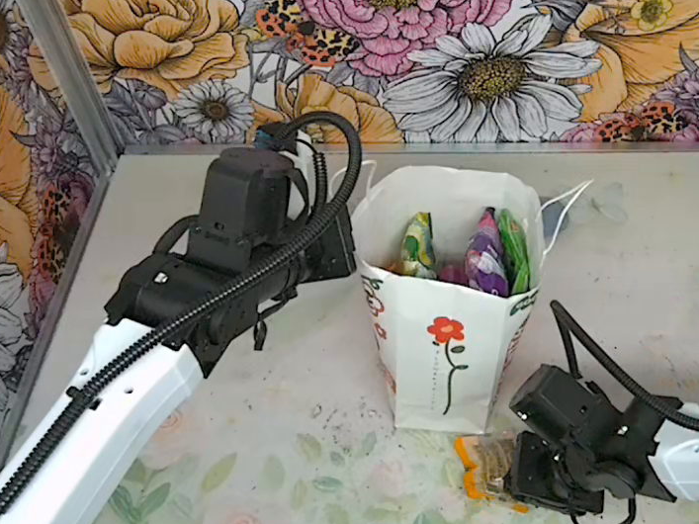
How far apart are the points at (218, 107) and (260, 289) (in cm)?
72.1
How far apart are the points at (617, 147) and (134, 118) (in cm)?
80.2
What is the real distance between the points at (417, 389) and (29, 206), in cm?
59.9
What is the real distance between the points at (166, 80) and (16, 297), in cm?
38.3
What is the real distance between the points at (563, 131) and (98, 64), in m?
0.736
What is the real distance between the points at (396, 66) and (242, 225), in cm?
65.0
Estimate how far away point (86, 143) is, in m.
1.194
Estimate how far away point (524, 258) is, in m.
0.838
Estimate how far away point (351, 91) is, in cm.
117.9
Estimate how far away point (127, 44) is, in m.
1.109
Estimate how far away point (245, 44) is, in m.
1.110
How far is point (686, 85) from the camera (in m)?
1.191
